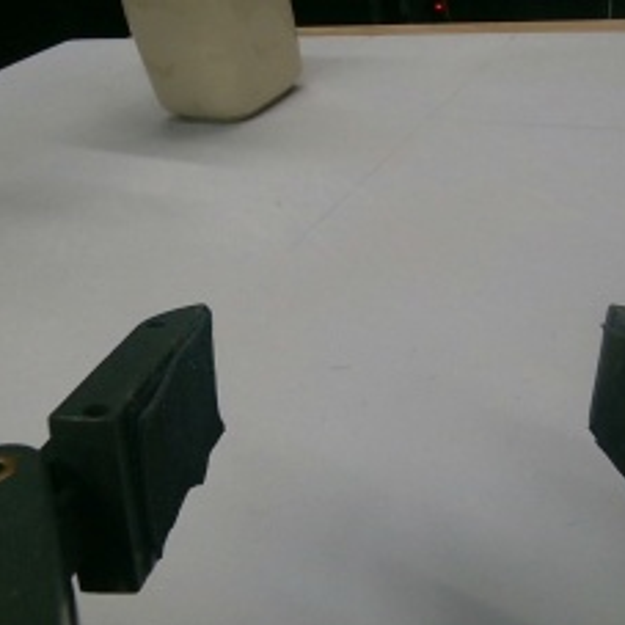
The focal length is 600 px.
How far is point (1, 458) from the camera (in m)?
0.07
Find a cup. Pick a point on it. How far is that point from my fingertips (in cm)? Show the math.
Where the fingertips would meet: at (404, 365), depth ≈ 11.2 cm
Cup: at (216, 53), depth ≈ 34.0 cm
Ahead = object depth - fingertip depth = 34.0 - 11.2 = 22.8 cm
Right of the fingertips ≈ -8.9 cm
Down from the fingertips ≈ -16.4 cm
Straight-line distance = √(ahead² + right² + down²) = √(22.8² + (-8.9)² + (-16.4)²) = 29.5 cm
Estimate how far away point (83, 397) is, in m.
0.07
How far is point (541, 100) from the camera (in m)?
0.32
